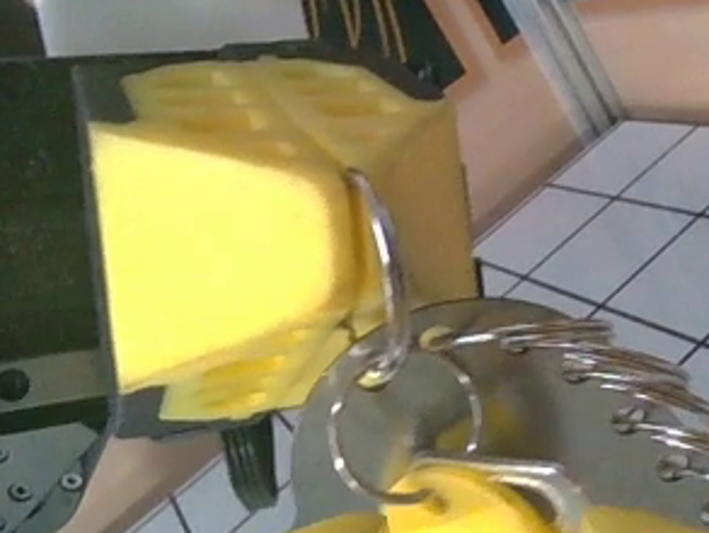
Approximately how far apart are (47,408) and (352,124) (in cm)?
9.2

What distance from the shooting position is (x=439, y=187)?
0.415ft

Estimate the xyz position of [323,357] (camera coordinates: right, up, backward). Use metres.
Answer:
(-0.004, -0.011, -0.122)

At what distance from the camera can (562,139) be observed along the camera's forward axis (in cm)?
89.6

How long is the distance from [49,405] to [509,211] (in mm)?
674

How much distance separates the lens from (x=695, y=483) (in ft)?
0.352

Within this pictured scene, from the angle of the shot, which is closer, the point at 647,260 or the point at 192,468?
the point at 647,260

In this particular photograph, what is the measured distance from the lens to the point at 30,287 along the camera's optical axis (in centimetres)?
17.5

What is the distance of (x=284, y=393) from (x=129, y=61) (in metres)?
0.063

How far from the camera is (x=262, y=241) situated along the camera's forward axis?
0.111 m

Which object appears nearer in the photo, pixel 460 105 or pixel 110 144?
pixel 110 144

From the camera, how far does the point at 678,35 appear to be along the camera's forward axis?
740 millimetres

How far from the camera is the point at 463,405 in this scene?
4.44 inches

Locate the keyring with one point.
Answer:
(671, 396)

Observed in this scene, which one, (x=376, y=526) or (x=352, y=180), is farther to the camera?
(x=352, y=180)

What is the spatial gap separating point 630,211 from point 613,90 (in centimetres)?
21.1

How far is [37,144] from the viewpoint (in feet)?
0.558

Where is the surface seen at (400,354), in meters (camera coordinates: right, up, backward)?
(0.006, -0.010, -0.111)
